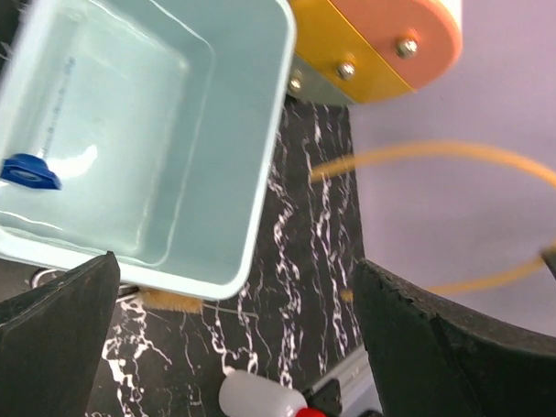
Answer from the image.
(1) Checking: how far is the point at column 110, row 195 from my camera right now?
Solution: Roughly 38.8 centimetres.
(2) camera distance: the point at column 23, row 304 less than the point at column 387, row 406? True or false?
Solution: true
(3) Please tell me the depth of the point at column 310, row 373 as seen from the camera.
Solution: About 65.2 centimetres.
